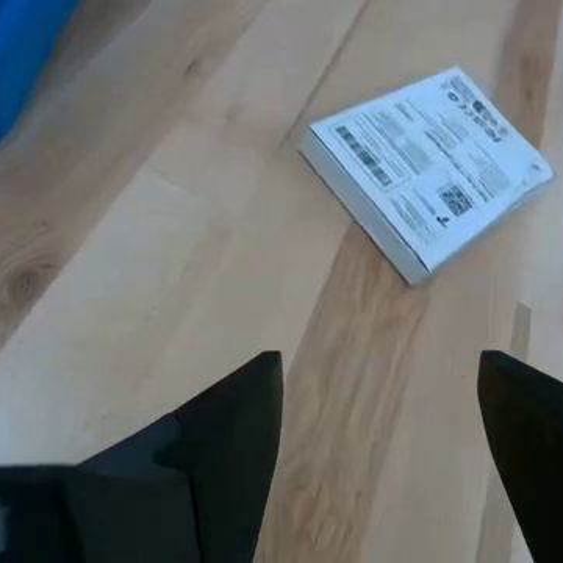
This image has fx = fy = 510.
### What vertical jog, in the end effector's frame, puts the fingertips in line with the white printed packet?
up by 1.4 inches

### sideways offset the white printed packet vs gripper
right by 1.3 inches

